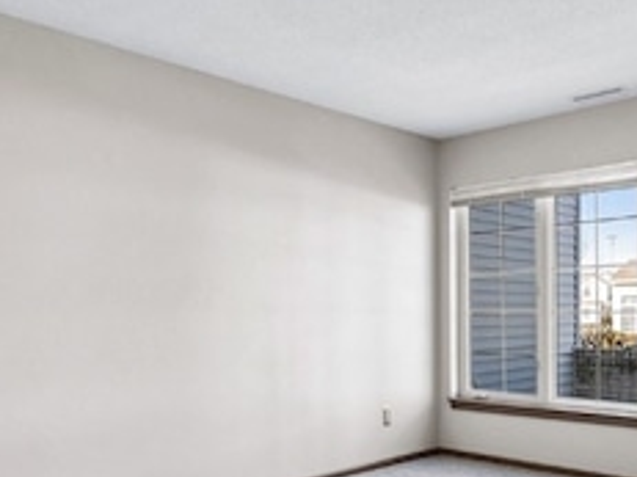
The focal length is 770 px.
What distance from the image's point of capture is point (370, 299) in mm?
5313

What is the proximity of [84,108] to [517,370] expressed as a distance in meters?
3.45

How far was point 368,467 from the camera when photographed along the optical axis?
5135 mm

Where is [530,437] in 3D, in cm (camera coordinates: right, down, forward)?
(148, 139, 518)

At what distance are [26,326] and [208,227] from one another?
1.18 metres

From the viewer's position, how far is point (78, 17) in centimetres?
370

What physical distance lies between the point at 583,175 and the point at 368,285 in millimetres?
1598

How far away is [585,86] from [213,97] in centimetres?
220

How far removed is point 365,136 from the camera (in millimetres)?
5436

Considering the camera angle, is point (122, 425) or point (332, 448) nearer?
point (122, 425)

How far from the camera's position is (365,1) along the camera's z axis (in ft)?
11.4

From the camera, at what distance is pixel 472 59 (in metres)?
4.16

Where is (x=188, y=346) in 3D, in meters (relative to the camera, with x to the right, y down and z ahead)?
(-0.71, 0.61, 4.20)

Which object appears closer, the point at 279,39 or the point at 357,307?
the point at 279,39

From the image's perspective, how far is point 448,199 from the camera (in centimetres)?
589

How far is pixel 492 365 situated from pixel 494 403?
0.32 meters

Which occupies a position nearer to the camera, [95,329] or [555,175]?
[95,329]

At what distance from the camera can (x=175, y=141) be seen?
4277 millimetres

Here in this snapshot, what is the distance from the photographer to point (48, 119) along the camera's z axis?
378 cm

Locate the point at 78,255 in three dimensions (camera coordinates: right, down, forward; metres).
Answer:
(-1.18, 0.10, 3.80)

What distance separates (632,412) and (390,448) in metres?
1.65
